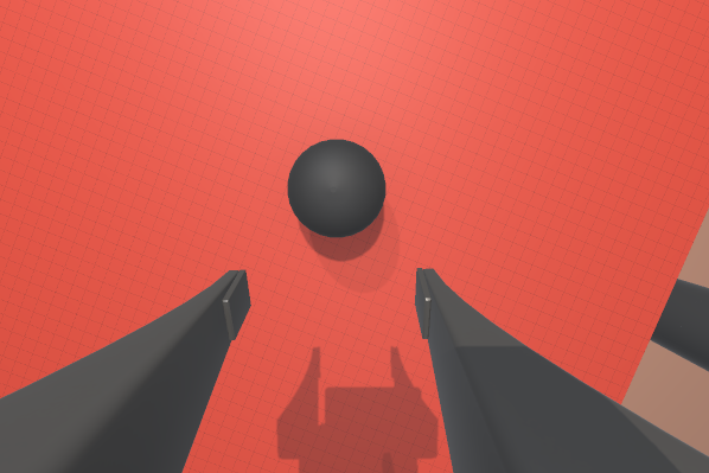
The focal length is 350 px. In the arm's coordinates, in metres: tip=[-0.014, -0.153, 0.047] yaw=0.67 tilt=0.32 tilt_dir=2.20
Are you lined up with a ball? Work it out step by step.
Ball: at (336, 187)
Spot straight below the gripper: (345, 232)
Gap right in the image ≈ -0.005 m
Gap up in the image ≈ 0.029 m
Image right, in the arm's axes = (cos(yaw), sin(yaw)) = (cos(0.67), sin(0.67)) = (0.784, 0.621)
Image up, in the arm's axes = (-sin(yaw), cos(yaw)) = (-0.621, 0.784)
Move = gap right * image right + gap up * image up = -0.005 * (0.784, 0.621) + 0.029 * (-0.621, 0.784) = (-0.022, 0.020) m
Target = tip + move = (-0.014, -0.153) + (-0.022, 0.020) = (-0.036, -0.133) m
Distance to move = sqrt((-0.022)^2 + 0.020^2) = 0.030 m
Lined up (within 0.02 m)? 0.030 >= 0.02, so no
